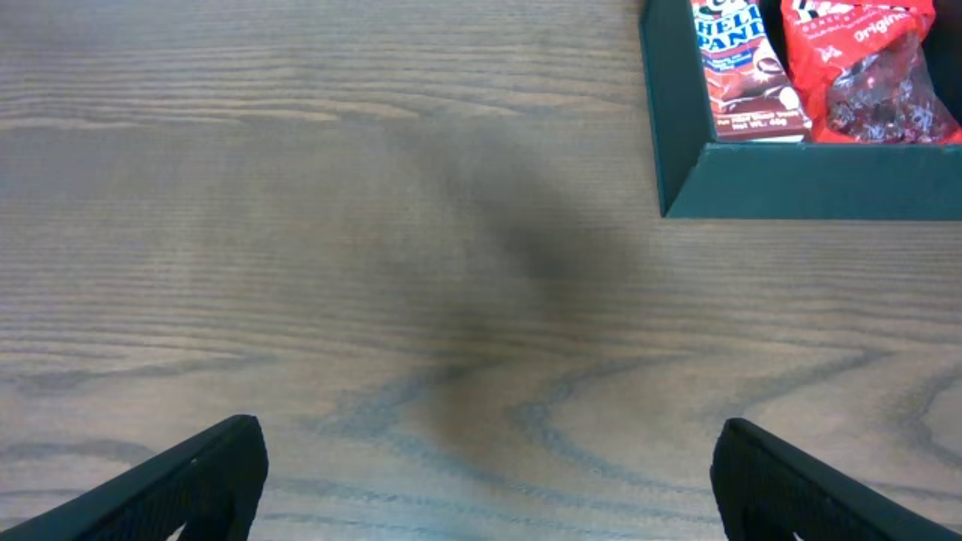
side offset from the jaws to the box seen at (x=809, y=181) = right by 0.182 m
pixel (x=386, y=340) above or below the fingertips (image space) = above
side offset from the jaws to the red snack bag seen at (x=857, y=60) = right by 0.240 m
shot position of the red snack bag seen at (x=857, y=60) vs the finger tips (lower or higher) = higher
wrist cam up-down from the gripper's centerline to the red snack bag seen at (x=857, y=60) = up by 0.057 m
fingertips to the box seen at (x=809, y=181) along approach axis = 0.195 m
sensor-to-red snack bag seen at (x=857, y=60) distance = 0.311 m
